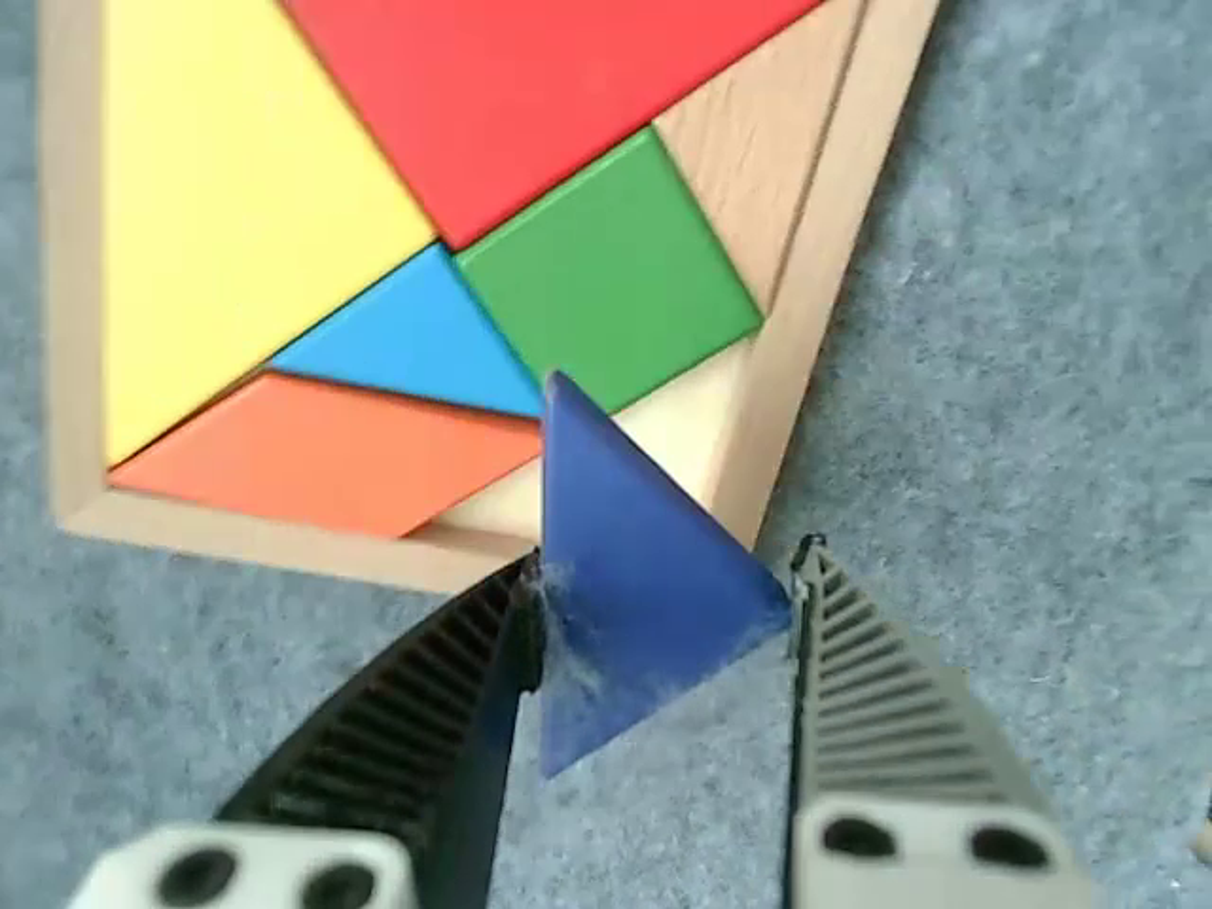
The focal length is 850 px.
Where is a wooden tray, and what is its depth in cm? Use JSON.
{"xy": [76, 379], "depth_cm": 13.8}
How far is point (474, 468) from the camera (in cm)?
14.5
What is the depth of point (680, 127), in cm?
12.5
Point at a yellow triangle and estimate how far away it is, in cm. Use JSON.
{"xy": [230, 211], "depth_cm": 12.7}
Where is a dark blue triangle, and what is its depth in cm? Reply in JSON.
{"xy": [616, 514], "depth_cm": 11.4}
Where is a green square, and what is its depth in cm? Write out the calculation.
Pixel: (606, 266)
Edges: (510, 348), (709, 223)
Span in pixels = sqrt((709 - 510)^2 + (348 - 223)^2) = 235 px
Actual span ≈ 3.6 cm
Depth = focal length * actual span / span in pixels = 850 * 3.6 / 235 = 13.0 cm
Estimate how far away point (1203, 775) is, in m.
0.190
